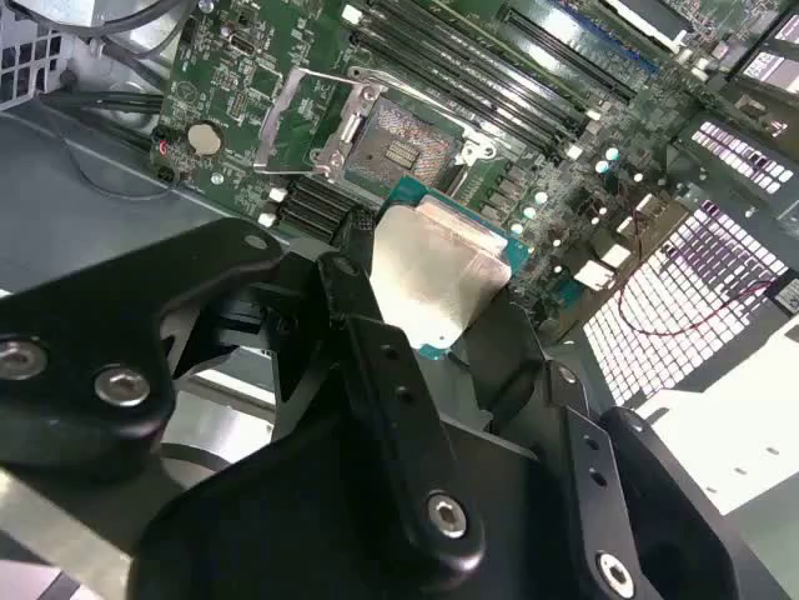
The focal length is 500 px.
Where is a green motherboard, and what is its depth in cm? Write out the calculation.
Position in the image: (539, 111)
Opposite edges: (154, 160), (666, 160)
Apparent size = 666 - 154 = 512 px
True size ≈ 32.9 cm
Distance = focal length × true size / apparent size = 500 × 32.9 / 512 = 32.1 cm
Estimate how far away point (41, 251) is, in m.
0.233
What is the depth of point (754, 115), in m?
0.232
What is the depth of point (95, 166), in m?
0.304
